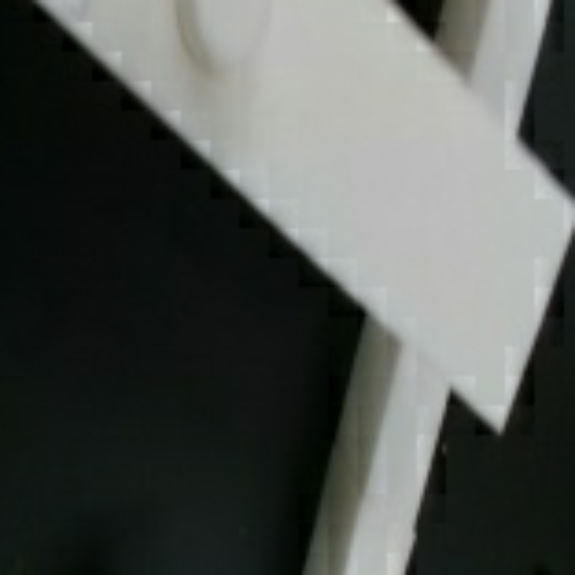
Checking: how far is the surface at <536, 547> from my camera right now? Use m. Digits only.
0.257
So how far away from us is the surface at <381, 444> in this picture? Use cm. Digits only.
19.8
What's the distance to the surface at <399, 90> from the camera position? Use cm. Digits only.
11.3
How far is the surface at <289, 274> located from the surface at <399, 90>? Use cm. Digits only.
10.6
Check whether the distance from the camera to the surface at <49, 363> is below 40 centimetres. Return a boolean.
True
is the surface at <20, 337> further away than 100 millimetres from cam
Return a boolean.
True
